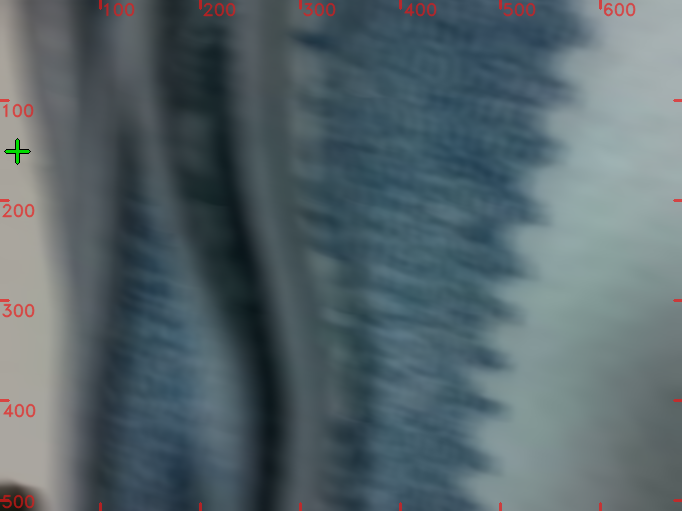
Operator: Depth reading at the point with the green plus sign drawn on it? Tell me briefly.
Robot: Looks like 175 mm.
